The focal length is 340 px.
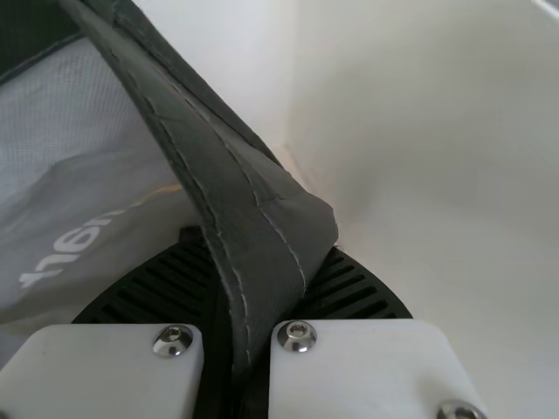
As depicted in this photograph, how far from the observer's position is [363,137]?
1.223 ft

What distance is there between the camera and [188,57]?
1.371ft

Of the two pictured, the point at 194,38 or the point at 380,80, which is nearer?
the point at 380,80

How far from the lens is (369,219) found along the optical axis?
422mm

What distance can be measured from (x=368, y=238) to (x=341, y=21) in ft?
0.829

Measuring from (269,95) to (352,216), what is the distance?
8.80 inches

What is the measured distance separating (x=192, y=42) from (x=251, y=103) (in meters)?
0.137

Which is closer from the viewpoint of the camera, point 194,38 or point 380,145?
point 380,145

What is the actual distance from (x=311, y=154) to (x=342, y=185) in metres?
0.091

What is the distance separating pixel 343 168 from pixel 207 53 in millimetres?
223

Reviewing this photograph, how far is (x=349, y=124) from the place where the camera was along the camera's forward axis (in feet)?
1.283

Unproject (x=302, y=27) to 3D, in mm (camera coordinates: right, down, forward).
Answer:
(28, -223, 419)

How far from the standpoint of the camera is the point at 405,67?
28.3cm

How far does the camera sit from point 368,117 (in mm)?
352

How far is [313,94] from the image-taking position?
453 mm

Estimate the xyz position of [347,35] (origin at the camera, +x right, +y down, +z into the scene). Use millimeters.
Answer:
(67, -174, 342)

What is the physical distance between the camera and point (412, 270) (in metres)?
0.373

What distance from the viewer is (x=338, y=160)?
1.460ft

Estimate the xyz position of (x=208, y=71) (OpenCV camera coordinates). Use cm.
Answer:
(-9.4, -18.0, 44.6)

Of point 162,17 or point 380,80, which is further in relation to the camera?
point 162,17
